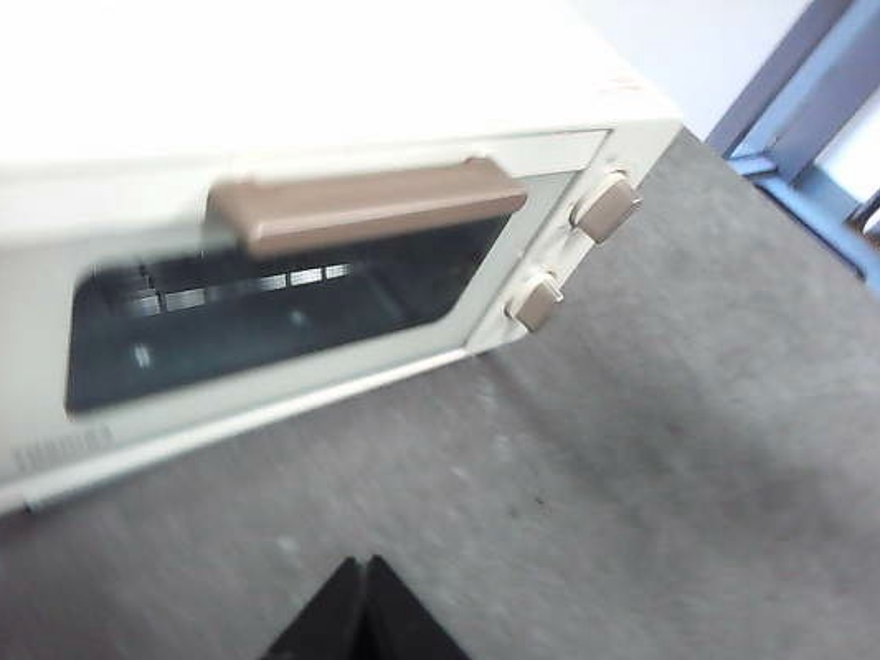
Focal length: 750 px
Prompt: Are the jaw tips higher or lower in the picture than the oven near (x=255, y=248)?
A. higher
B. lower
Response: B

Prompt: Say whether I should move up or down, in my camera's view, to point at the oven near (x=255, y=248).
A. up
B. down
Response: A

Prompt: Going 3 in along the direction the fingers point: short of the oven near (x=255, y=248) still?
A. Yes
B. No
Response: A

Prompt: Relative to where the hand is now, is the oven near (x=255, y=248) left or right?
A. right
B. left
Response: B

